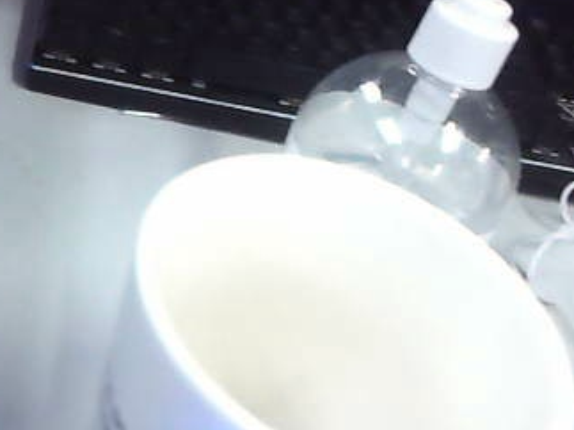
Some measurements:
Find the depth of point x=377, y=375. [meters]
about 0.19 m
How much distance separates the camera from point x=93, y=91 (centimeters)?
about 38 cm
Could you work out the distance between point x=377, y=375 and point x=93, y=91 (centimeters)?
about 25 cm
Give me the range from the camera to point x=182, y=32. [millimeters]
about 402 mm
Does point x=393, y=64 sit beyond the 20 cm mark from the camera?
yes
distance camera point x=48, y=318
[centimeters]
about 28 cm
